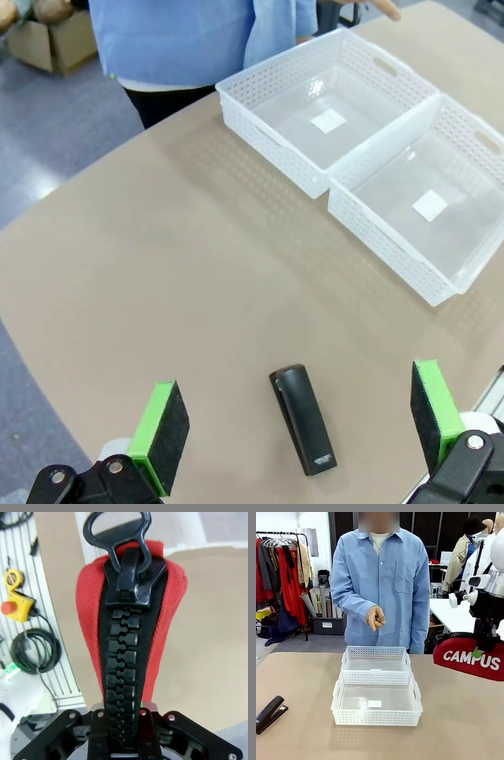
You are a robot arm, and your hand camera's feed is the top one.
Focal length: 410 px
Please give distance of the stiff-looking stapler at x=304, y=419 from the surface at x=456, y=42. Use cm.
88.5cm
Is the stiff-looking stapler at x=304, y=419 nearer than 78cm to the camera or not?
yes
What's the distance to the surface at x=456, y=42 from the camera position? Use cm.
80.1cm
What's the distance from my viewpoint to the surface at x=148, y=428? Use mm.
110mm
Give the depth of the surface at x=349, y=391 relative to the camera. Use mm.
440mm
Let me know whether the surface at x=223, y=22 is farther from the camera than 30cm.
yes
